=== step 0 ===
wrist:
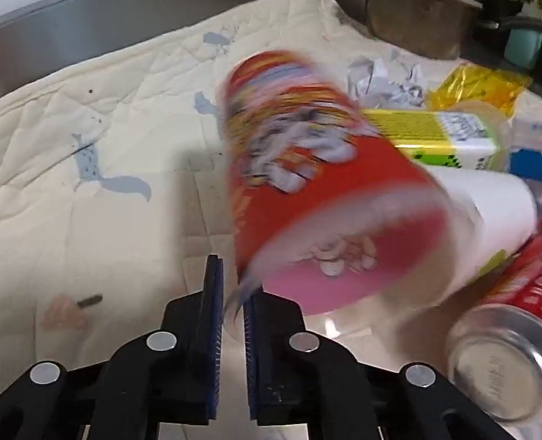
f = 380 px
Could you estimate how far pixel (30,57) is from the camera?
around 18.7 cm

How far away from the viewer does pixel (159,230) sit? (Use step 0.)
around 20.7 cm

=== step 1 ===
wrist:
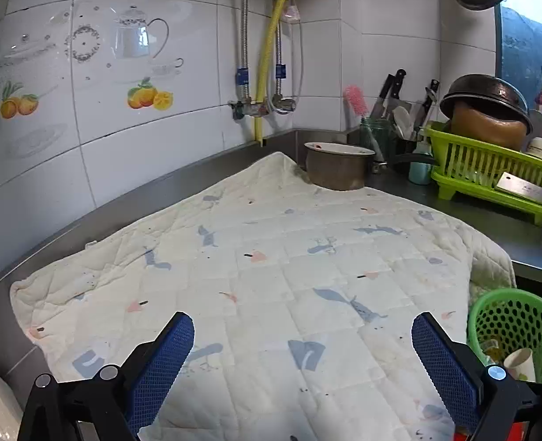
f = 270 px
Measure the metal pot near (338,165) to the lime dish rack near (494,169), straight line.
around 40.1 cm

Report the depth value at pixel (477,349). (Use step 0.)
around 12.9 cm

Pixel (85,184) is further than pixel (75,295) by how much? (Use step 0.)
around 5.6 cm

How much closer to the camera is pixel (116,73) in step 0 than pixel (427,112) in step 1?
52.8 cm

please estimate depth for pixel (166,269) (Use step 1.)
around 41.2 cm

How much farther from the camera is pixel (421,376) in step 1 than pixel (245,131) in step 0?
7.1 cm

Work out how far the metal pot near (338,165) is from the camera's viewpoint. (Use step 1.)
around 62.4 cm

